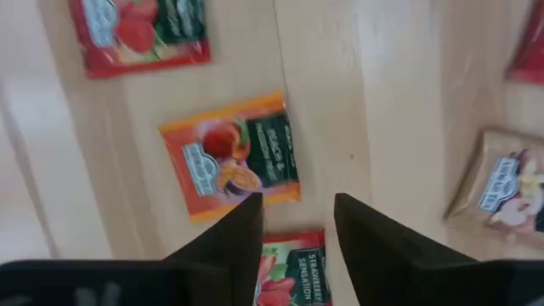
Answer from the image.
What is the distance that the fingertips are from the red-and-orange tea sachet located at x=229, y=144?
A: 4.7 centimeters
B: 7.3 centimeters
C: 1.9 centimeters
D: 3.0 centimeters
B
How far in the gripper's pointing direction does the red packet located at x=142, y=35 lie beyond the fingertips?
A: 14.7 centimeters
B: 29.2 centimeters
C: 7.4 centimeters
D: 3.7 centimeters
C
What two moves in the plane perpendicular to the gripper's axis would put the TCP in line with the red packet located at x=142, y=35?
A: right: 8.5 centimeters, down: 6.4 centimeters
B: left: 8.5 centimeters, down: 6.4 centimeters
C: left: 8.5 centimeters, up: 6.4 centimeters
D: right: 8.5 centimeters, up: 6.4 centimeters
C
